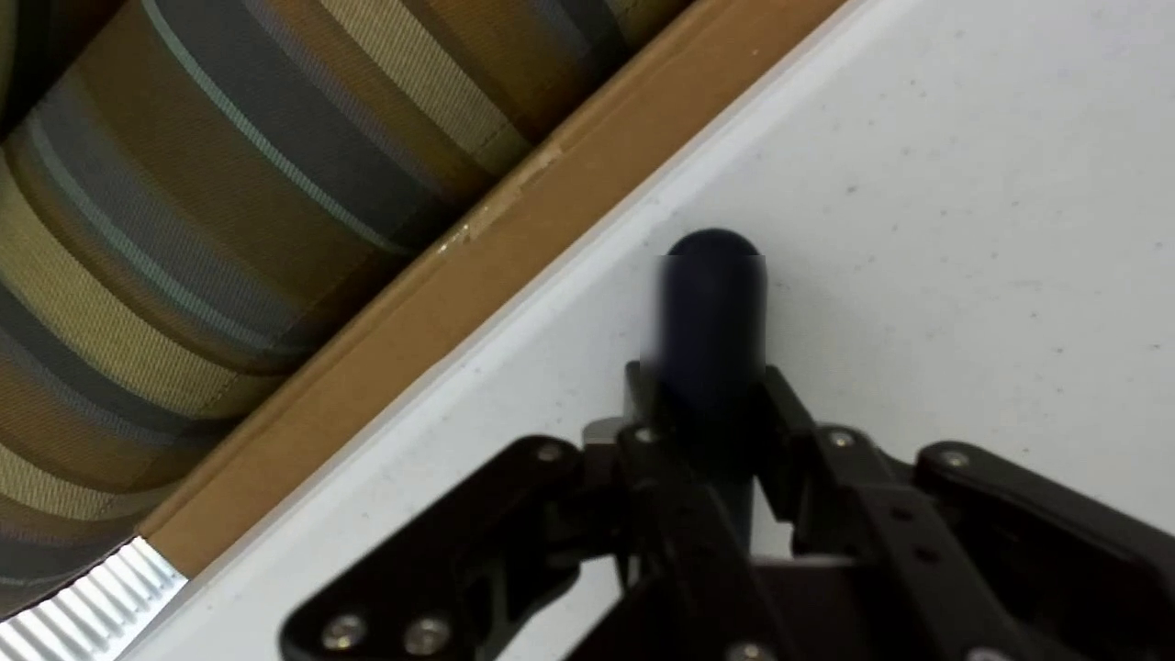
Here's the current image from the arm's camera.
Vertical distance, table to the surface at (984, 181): 0 mm
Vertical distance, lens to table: 163 mm
